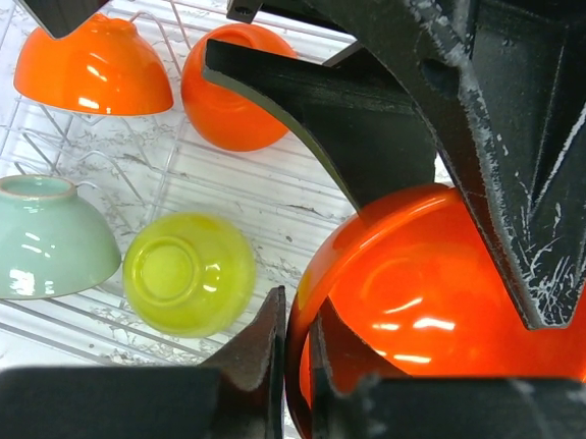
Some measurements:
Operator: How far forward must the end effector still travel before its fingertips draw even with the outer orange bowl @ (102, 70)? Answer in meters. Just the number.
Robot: 0.192
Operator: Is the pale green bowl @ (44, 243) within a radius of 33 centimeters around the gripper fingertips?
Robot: Yes.
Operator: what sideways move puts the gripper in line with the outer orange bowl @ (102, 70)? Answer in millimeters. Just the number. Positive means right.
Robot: -140
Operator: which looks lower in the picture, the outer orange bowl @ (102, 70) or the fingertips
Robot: The fingertips.
